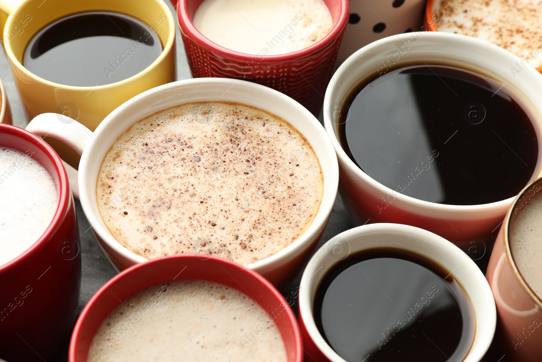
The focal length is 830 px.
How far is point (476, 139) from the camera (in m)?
0.38
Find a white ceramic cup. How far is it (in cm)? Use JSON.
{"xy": [176, 97], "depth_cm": 37.6}
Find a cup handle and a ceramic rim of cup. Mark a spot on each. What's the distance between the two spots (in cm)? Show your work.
Cup handle: pixel (65, 135), depth ≈ 34.9 cm
Ceramic rim of cup: pixel (225, 84), depth ≈ 37.3 cm
Offset in the image plane ≈ 7.0 cm
Depth offset = 37.3 - 34.9 = 2.4 cm
Total distance = sqrt(offset in the image plane^2 + depth offset^2) = sqrt(7.0^2 + 2.4^2) = 7.4 cm
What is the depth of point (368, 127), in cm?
38.8
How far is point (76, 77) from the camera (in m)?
0.39
